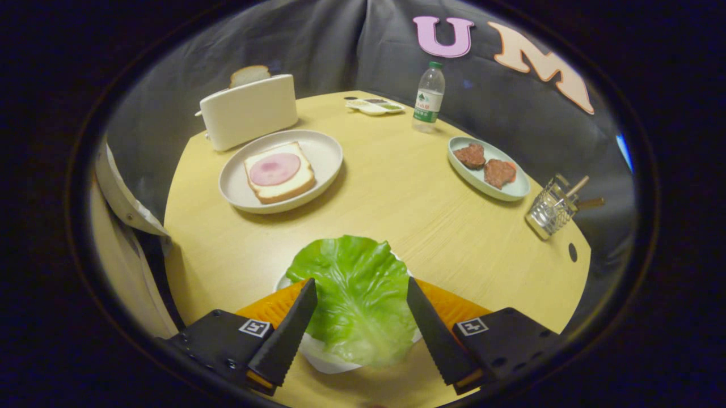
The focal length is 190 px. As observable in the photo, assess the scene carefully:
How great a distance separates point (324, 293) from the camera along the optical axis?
14.6cm

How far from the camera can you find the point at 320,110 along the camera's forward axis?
0.492 metres

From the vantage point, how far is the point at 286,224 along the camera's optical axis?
0.757 feet

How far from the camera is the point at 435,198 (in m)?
0.282

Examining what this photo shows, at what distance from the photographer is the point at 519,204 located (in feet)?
0.923

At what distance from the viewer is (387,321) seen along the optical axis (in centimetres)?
12.9

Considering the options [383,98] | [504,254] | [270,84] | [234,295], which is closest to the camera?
[234,295]

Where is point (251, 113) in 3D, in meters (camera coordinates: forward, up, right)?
(0.288, 0.243, -0.252)

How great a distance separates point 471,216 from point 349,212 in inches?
7.43

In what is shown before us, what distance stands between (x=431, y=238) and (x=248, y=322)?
0.745 feet

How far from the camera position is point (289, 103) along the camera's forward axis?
1.089ft

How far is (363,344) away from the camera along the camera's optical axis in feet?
0.371

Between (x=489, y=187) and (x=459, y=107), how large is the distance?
43.3 cm

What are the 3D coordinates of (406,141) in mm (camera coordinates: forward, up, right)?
(389, 181, 88)

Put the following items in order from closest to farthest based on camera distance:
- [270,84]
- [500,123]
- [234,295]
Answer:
[234,295]
[270,84]
[500,123]

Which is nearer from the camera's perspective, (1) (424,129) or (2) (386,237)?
(2) (386,237)

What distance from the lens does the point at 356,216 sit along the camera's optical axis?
25.1 cm

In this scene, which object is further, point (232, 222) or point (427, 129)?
point (427, 129)

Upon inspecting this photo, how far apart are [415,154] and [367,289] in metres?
0.312

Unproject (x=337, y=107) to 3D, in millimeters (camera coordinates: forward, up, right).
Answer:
(516, 390, -102)

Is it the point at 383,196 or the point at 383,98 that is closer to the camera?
the point at 383,196

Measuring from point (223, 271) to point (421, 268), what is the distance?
25.2cm

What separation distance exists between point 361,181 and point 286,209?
129mm
